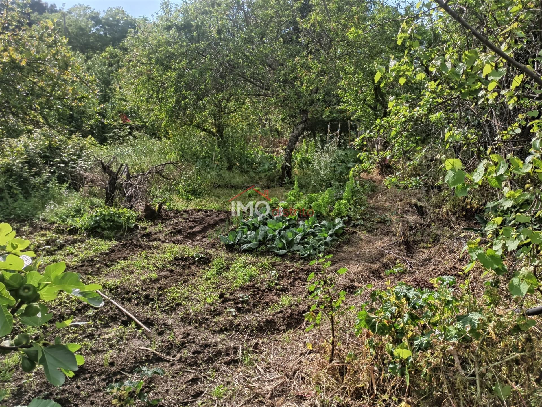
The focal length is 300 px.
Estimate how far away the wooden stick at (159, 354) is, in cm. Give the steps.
Edges: (138, 347), (180, 357)
Real span: about 34.5 cm
Span in pixels = sqrt((180 - 138)^2 + (357 - 347)^2) = 43 px
Distance = focal length * real span / span in pixels = 300 * 34.5 / 43 = 240.7 cm
